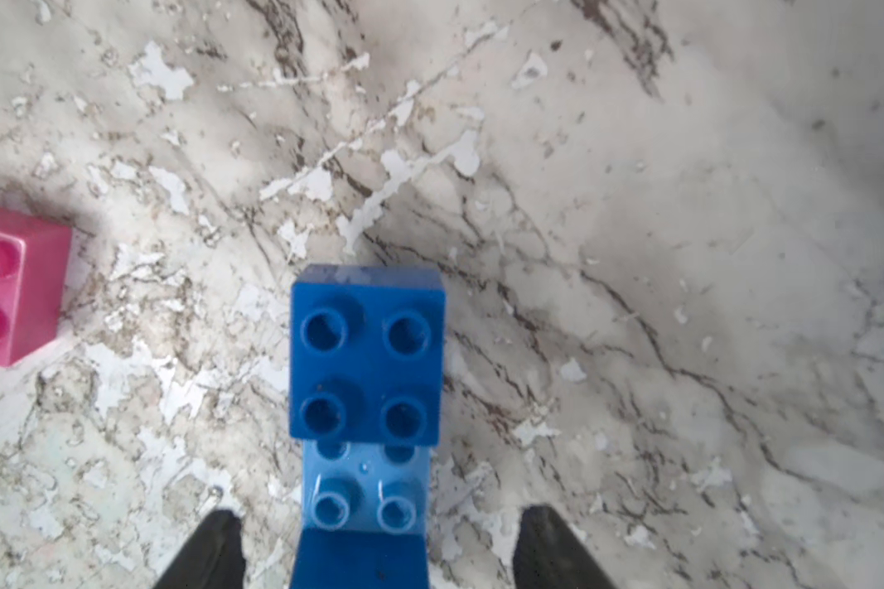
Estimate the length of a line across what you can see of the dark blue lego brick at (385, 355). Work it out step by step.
True size ≈ 3.0 cm
Endpoints: (291, 352), (443, 357)
Size in pixels = √((443 - 291)² + (357 - 352)²) = 152 px
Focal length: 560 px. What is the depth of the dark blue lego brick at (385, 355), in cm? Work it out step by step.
Distance from the camera = focal length · true size / size in pixels = 560 · 3.0 / 152 = 11.1 cm
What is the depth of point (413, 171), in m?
0.146
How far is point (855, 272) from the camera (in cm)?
14.5
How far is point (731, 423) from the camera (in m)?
0.152
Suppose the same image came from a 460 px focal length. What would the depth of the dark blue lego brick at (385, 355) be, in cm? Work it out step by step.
Distance from the camera = focal length · true size / size in pixels = 460 · 3.0 / 152 = 9.1 cm
